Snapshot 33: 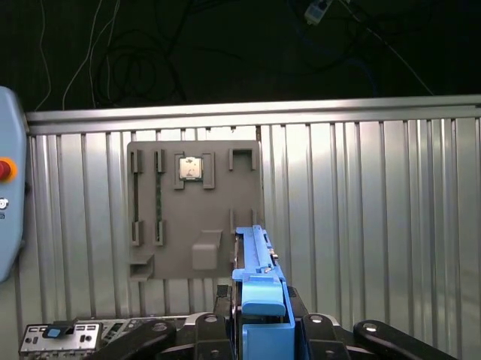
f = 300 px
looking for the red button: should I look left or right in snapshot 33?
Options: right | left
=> left
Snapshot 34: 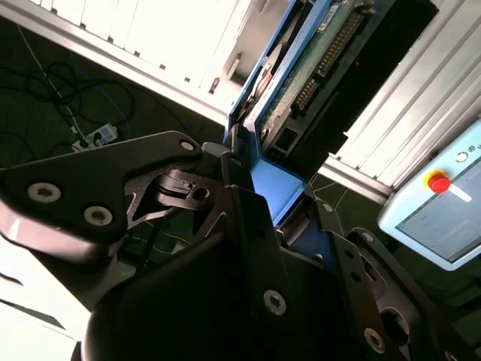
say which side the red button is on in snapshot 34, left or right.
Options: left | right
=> right
